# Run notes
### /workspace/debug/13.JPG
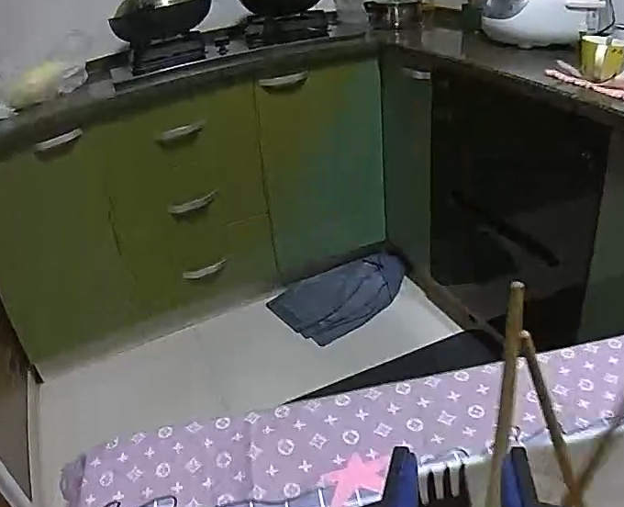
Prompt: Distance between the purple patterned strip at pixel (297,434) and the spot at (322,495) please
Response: 0.06 m

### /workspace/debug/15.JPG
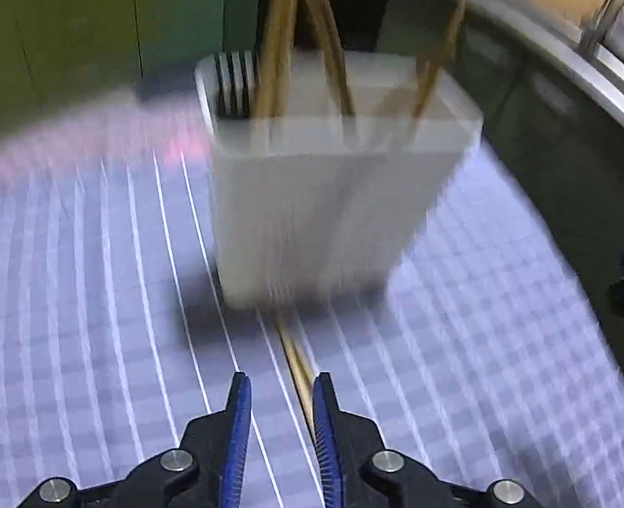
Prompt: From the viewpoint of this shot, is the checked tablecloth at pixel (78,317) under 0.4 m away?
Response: yes

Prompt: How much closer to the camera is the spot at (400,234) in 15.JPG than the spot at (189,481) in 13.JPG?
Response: 0.14 m

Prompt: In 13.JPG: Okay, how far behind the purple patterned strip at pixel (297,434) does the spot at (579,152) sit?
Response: 0.57 m

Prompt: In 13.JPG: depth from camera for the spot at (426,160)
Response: 1.59 m

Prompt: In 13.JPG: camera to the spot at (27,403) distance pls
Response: 1.52 m

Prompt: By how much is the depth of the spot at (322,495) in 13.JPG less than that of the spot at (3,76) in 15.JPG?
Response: 0.69 m

